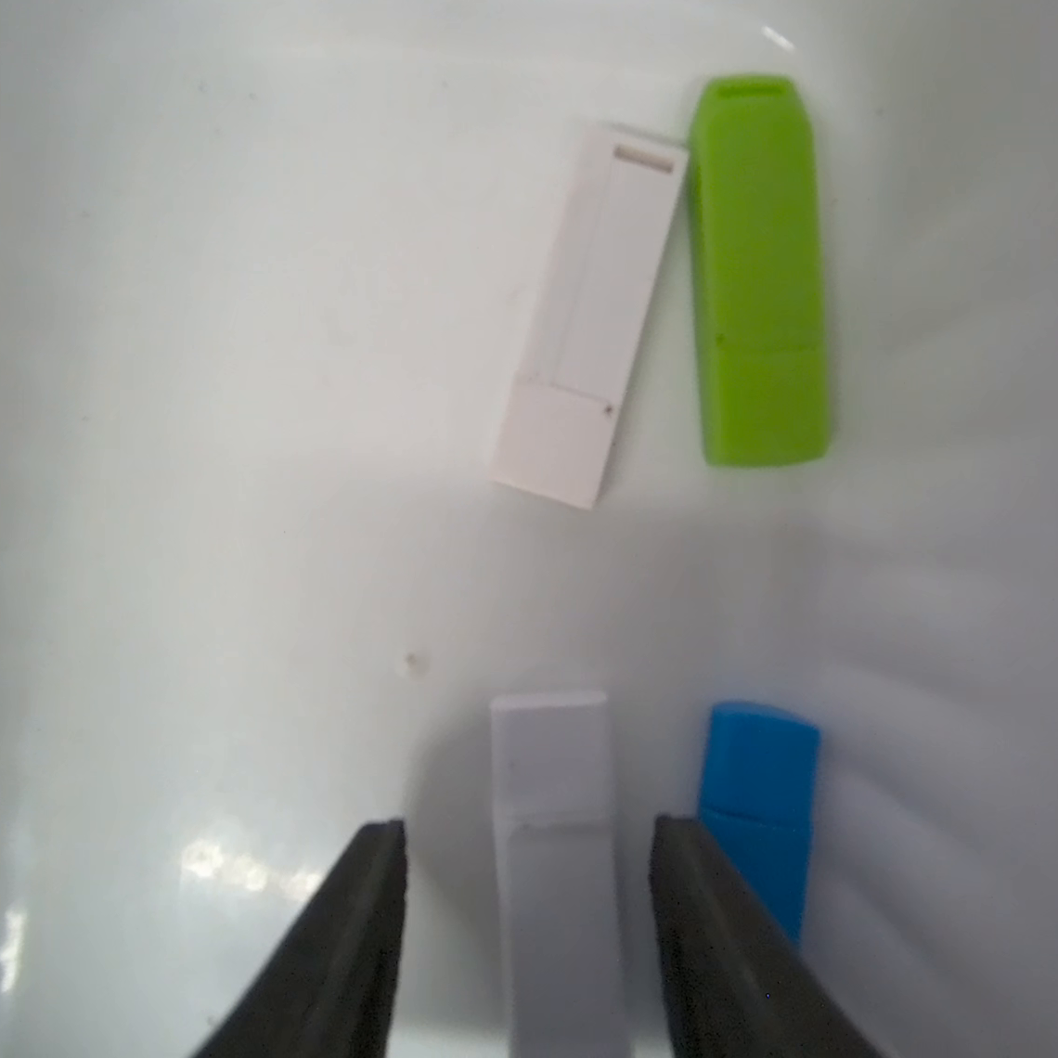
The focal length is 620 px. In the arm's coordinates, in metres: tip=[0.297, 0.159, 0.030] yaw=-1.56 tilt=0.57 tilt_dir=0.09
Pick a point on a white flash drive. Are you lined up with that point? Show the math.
White flash drive: pixel (549, 773)
Spot straight below the gripper: (510, 844)
Offset right in the image ≈ 0.006 m
Offset up in the image ≈ 0.010 m
Image right, in the arm's axes = (cos(yaw), sin(yaw)) = (cos(-1.56), sin(-1.56)) = (0.011, -1.000)
Image up, in the arm's axes = (-sin(yaw), cos(yaw)) = (1.000, 0.011)
Move = offset right · image right + offset up · image up = 0.006 · (0.011, -1.000) + 0.010 · (1.000, 0.011) = (0.010, -0.006) m
Goal = tip + move = (0.297, 0.159) + (0.010, -0.006) = (0.307, 0.153) m
Distance to move = √(0.010² + (-0.006)²) = 0.012 m
Lined up (within 0.02 m)? 0.012 < 0.02, so yes
